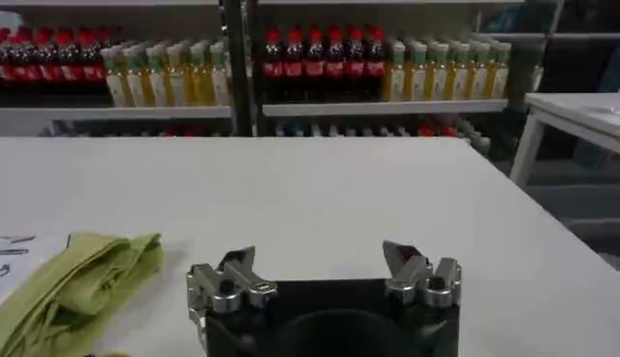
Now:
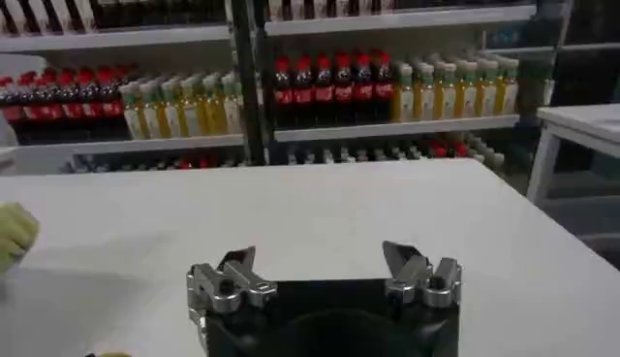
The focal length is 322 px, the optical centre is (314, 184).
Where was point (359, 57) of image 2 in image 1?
[352, 32]
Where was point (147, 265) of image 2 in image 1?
[128, 230]
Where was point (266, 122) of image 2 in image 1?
[255, 95]
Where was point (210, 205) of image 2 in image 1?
[194, 174]
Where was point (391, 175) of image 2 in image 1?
[377, 151]
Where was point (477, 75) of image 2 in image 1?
[469, 57]
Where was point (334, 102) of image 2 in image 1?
[325, 77]
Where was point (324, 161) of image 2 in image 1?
[313, 137]
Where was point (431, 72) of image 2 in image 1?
[424, 51]
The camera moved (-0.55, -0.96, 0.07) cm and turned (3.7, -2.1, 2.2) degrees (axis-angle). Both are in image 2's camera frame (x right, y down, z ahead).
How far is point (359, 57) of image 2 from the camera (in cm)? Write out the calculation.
Same point in image 1: (352, 32)
Lens distortion: small
Corrected for the turn = (352, 32) rotated by (-3.7, 2.1, -2.2) degrees = (357, 55)
Shift in x = 357 - 359 = -2 px, too small to triangulate
Depth ~ 111.0 cm
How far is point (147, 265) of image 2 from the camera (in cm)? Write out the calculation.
Same point in image 1: (128, 230)
Lens distortion: small
Corrected for the turn = (128, 230) rotated by (-3.7, 2.1, -2.2) degrees = (144, 257)
Shift in y = 257 - 265 = -8 px, too small to triangulate
Depth ~ 39.5 cm
